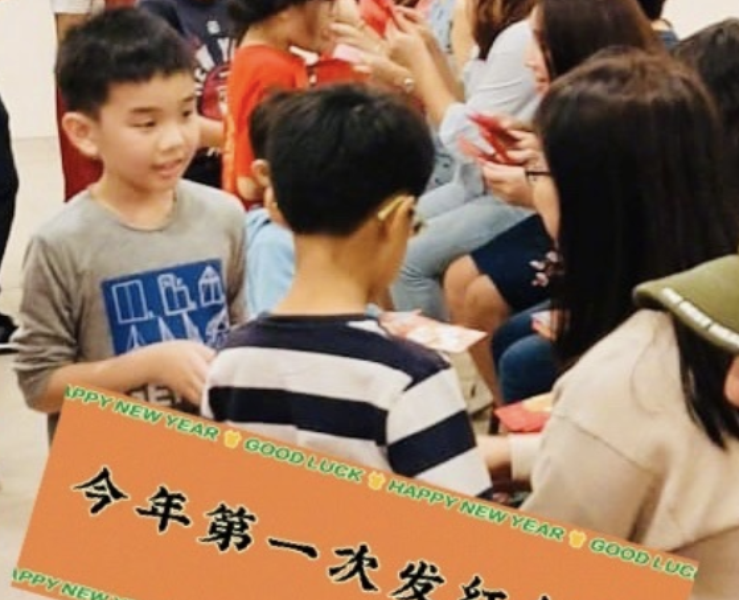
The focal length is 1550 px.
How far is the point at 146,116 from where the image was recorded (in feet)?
7.53

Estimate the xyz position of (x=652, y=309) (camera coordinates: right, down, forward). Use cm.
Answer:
(29, 1, 163)

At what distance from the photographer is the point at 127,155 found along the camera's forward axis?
7.47 ft

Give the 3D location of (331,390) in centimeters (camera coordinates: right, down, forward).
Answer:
(-4, 10, 173)

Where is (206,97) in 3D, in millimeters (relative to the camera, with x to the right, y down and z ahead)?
(-395, -492, 3750)

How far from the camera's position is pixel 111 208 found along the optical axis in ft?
7.58

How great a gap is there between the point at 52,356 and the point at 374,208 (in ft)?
2.21

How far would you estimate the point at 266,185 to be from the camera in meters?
2.24

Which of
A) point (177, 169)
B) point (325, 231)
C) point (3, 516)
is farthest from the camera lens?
point (3, 516)

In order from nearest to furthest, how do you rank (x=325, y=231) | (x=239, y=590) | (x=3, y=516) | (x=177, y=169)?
(x=239, y=590)
(x=325, y=231)
(x=177, y=169)
(x=3, y=516)

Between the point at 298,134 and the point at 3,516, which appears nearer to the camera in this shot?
the point at 298,134

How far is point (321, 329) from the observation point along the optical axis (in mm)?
1767

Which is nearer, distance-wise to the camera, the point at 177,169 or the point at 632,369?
the point at 632,369

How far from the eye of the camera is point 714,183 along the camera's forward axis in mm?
1862

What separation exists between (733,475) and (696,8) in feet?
25.1

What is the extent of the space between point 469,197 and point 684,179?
191 centimetres

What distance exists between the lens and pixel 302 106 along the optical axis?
1.92 meters

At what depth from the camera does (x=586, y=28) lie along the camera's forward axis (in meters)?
3.01

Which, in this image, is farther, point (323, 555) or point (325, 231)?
point (325, 231)

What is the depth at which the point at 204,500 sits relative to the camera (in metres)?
1.25

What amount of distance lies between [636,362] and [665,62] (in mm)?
489

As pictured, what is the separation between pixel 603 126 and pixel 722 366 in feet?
1.27

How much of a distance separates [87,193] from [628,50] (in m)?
0.84
